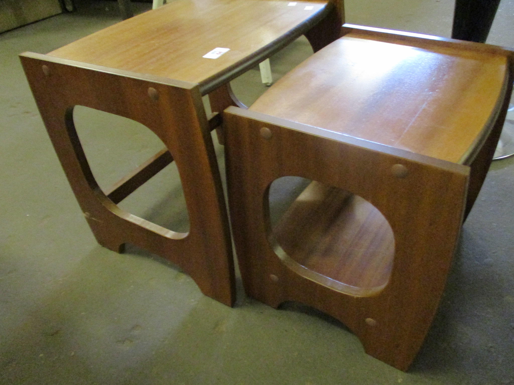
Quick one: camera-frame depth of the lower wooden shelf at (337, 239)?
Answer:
0.965 m
